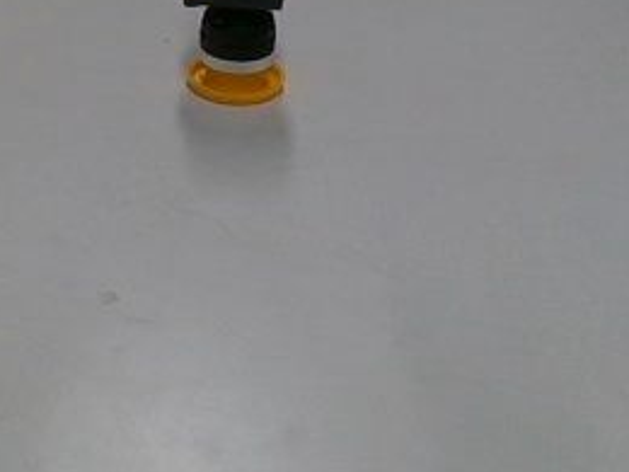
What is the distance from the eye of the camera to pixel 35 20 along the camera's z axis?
428 millimetres

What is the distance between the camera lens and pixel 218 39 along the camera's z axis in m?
0.360

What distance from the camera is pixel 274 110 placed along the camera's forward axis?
1.229 feet

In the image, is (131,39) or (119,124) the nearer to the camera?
(119,124)

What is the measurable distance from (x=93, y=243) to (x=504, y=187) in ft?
0.476

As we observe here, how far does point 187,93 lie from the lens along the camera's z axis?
1.246 ft

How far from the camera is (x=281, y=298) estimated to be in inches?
11.10

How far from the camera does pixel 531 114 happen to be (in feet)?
1.294

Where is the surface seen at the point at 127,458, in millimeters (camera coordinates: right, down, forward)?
(-44, 52, 226)

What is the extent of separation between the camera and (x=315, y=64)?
0.414 meters

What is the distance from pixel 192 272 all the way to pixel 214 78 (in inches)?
4.49

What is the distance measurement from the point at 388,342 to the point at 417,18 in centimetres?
23.8

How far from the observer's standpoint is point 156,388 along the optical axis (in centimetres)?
24.7

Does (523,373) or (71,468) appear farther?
(523,373)

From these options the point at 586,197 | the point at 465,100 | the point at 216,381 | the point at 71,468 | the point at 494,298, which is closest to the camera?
the point at 71,468

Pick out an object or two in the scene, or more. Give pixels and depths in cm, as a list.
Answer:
- yellow button (238, 15): 36.2 cm

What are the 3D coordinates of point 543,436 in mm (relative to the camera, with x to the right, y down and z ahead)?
(56, 49, 248)

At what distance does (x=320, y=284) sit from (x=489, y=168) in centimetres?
9.8
